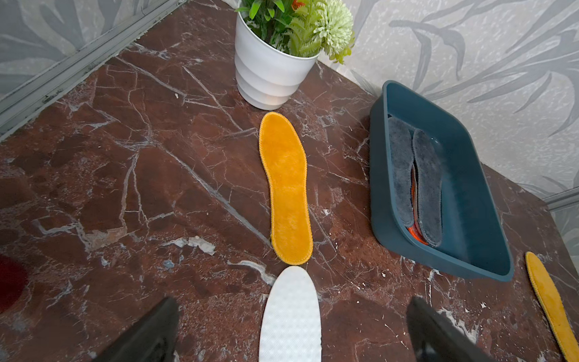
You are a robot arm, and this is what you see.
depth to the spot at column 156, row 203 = 263 mm
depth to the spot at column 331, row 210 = 354 mm
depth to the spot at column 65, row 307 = 199 mm
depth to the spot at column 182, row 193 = 280 mm
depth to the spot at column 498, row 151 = 634 mm
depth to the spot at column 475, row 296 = 391 mm
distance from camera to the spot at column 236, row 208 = 298 mm
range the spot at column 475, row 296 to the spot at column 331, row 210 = 306 mm
